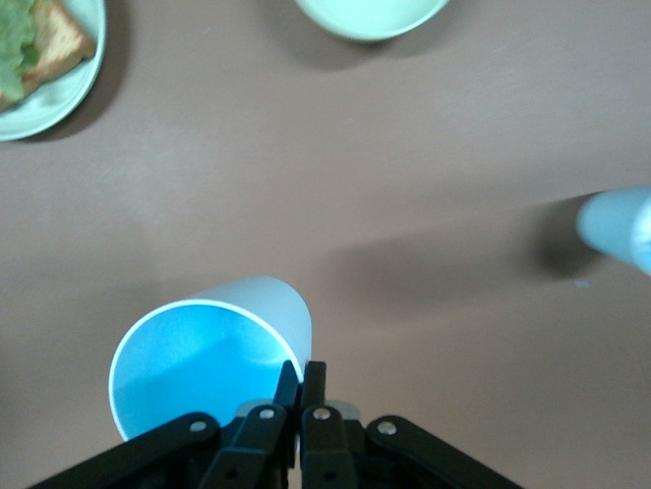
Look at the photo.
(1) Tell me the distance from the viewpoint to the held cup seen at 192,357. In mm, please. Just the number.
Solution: 192
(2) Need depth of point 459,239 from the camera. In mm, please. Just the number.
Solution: 374
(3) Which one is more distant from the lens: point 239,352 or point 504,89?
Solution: point 504,89
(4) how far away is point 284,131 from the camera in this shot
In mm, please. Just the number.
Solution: 352
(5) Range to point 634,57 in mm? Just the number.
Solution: 345
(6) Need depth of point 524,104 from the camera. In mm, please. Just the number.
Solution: 351
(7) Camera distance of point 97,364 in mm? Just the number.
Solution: 392
